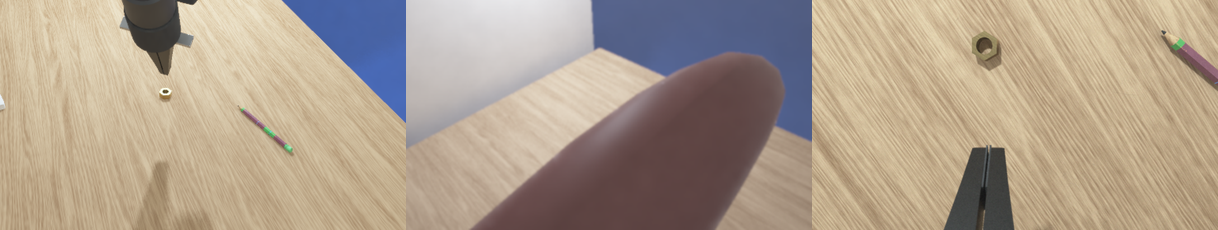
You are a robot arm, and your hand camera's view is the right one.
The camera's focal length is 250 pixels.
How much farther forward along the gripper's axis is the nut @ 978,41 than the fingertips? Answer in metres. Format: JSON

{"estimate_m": 0.113}

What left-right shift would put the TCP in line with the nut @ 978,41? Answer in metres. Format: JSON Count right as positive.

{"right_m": -0.017}

